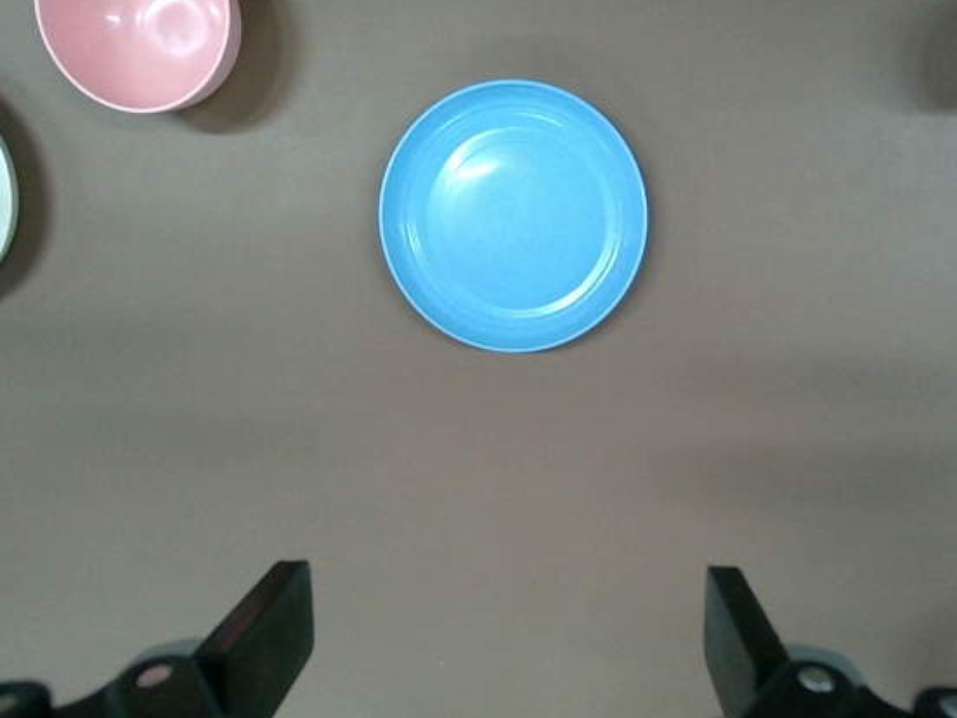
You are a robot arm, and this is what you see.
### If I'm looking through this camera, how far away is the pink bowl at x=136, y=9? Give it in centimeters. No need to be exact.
49cm

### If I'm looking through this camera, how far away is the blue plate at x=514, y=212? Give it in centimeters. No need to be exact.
51cm

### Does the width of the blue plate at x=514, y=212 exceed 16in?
nope

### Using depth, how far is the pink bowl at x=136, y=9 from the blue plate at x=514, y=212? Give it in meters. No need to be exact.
0.32m

